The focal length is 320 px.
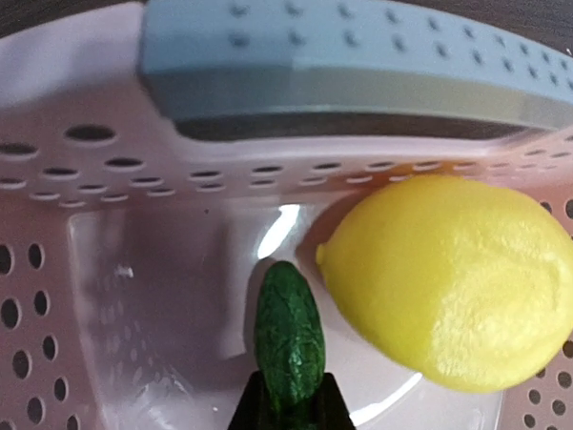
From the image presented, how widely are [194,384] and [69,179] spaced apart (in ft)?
0.28

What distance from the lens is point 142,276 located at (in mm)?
104

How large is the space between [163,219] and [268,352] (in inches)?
2.30

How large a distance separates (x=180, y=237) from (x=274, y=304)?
4.3 cm

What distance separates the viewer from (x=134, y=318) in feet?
0.34

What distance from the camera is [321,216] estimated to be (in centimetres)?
11.5

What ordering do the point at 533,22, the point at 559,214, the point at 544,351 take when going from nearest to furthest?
the point at 544,351, the point at 559,214, the point at 533,22

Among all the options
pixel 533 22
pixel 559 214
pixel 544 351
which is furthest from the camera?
pixel 533 22

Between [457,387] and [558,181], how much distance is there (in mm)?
91

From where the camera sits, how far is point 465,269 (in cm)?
6.4

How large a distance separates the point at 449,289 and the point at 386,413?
85 millimetres

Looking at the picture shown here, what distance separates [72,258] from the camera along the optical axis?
3.91 inches

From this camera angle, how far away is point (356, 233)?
8.2cm

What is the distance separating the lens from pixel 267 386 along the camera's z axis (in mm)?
78

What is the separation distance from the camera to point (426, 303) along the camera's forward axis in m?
0.07

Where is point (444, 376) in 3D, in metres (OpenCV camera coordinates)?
(0.039, 0.039, 0.065)

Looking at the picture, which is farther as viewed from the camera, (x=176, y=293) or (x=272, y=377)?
(x=176, y=293)

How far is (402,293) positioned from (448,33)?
0.05 m

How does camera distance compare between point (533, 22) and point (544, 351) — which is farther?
point (533, 22)

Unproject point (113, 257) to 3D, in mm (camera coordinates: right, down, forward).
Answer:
(-62, 15, 103)

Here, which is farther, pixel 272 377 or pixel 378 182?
pixel 378 182

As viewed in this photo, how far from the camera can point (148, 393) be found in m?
0.10

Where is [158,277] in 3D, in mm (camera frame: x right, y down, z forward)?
(-45, 22, 105)
